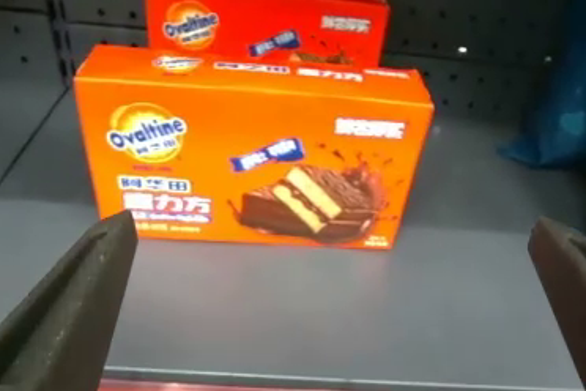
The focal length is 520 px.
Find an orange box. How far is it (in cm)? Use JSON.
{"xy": [237, 16], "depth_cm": 37.1}
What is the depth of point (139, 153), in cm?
26.7
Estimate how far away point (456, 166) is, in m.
0.41
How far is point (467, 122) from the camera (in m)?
0.47
